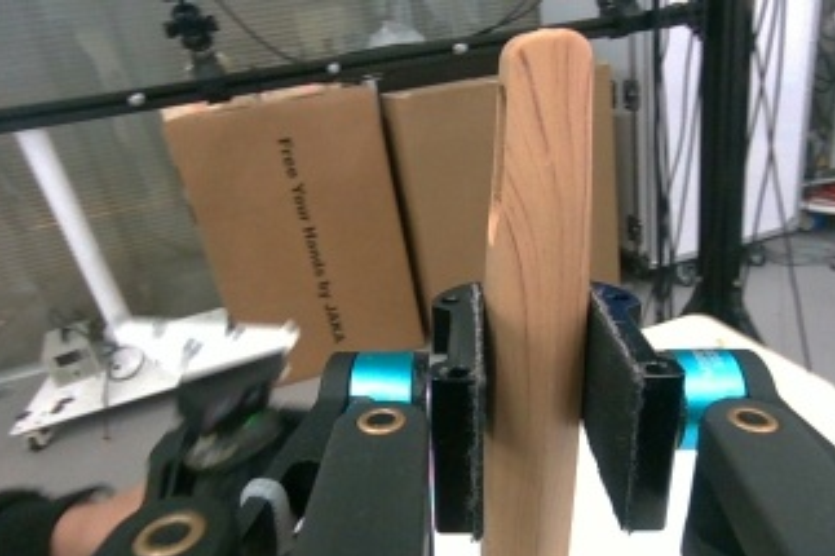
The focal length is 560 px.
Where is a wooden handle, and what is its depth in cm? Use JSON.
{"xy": [539, 213], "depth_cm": 9.1}
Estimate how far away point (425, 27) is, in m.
2.372
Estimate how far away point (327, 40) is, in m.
2.264
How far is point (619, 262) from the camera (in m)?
2.295
